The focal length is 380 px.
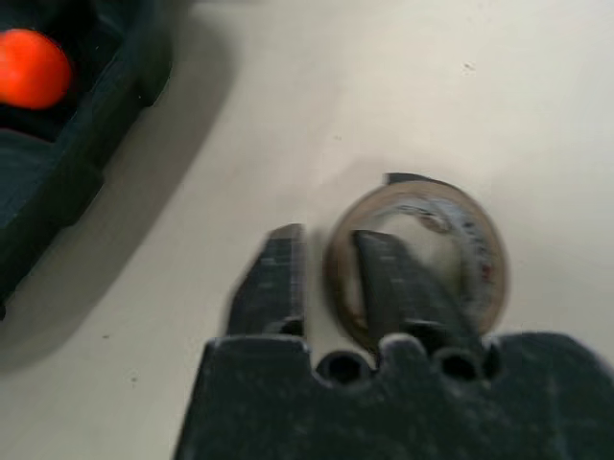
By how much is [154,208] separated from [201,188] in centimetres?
1.6

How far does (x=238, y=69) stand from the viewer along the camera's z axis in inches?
5.26

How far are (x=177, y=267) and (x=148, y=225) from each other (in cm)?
1.7

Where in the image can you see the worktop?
[287,114]

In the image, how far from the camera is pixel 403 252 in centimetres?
9.6

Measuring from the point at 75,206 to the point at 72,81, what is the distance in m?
0.04

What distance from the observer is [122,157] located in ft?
0.41

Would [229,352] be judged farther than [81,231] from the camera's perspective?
No

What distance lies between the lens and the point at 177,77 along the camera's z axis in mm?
132

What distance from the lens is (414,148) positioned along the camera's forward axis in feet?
0.41

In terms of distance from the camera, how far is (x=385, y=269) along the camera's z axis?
0.280 feet

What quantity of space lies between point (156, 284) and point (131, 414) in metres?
0.04

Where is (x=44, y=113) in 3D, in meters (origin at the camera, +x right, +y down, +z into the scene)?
(-0.080, -0.036, 0.116)

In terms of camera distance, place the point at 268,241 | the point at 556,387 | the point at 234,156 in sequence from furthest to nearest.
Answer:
the point at 234,156
the point at 268,241
the point at 556,387

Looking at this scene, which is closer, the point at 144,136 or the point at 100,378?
the point at 100,378

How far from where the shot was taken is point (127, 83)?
0.11 metres

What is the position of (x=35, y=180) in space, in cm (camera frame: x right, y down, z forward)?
(-6.6, -1.2, 9.2)

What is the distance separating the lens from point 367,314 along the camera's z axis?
3.42 inches

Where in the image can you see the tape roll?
(422, 259)
